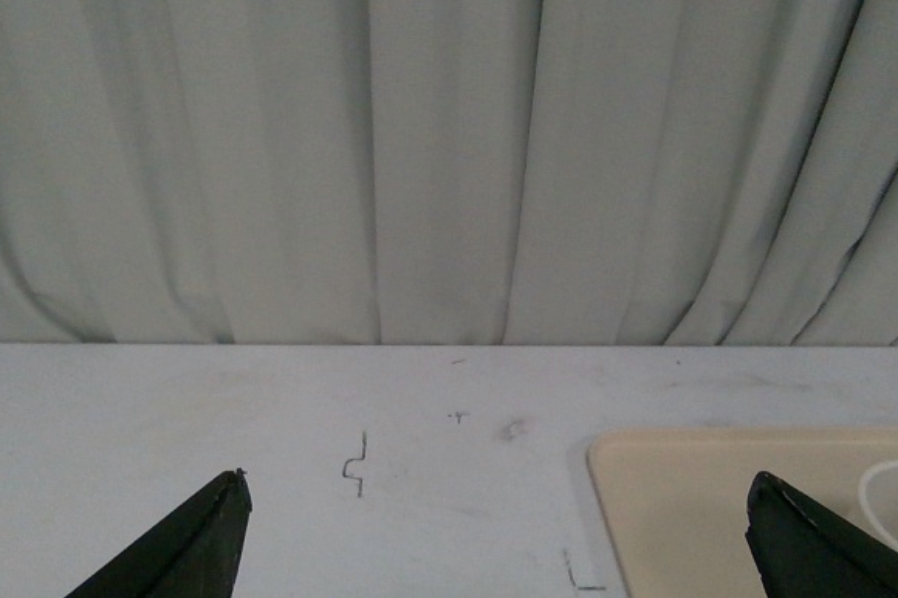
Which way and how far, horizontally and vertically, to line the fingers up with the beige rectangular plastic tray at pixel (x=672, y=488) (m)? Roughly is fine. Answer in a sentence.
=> Jog 0.17 m to the right and 0.25 m down.
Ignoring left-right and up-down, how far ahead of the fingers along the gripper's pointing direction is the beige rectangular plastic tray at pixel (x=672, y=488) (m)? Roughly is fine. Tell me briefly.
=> Something like 0.25 m.
